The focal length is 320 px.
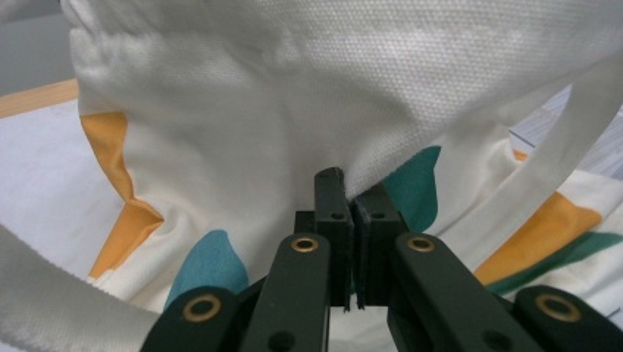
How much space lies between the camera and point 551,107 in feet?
1.048

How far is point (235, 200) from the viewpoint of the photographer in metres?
0.152

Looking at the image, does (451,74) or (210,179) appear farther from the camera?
(210,179)

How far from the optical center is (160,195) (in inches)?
6.87

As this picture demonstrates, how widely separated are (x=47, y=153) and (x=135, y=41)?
256 millimetres

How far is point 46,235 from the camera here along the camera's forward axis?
0.227 m

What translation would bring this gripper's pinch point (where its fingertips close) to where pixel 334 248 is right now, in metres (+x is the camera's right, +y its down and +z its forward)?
(-0.004, 0.010, -0.036)

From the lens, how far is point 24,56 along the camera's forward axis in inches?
42.85

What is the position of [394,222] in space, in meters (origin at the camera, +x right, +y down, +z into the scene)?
(0.020, 0.011, 0.076)

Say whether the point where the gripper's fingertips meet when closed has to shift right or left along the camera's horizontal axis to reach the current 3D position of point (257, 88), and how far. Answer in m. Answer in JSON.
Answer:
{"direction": "left", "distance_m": 0.027}

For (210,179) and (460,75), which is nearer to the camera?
(460,75)

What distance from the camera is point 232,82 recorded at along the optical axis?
104 mm

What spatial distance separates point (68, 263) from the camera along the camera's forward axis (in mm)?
212

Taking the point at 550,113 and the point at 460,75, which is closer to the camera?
the point at 460,75

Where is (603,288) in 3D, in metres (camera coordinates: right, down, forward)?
(0.172, 0.066, 0.187)

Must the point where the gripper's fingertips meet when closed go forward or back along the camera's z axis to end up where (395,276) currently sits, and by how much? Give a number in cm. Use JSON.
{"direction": "back", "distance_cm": 4.2}

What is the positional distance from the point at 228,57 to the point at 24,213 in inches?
9.81

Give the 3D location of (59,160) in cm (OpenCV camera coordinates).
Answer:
(-22.6, -1.4, 28.3)

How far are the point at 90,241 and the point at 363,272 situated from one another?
0.224m

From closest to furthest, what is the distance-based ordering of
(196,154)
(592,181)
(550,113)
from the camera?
(196,154), (592,181), (550,113)

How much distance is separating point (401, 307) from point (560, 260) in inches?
7.34

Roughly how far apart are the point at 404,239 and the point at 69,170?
1.005ft

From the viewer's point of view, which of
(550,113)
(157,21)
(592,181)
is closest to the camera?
(157,21)

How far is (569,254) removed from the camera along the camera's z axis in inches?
7.75

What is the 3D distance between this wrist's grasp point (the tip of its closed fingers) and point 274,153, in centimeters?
3.0

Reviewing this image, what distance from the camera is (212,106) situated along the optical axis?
0.383 feet

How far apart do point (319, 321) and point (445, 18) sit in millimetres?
74
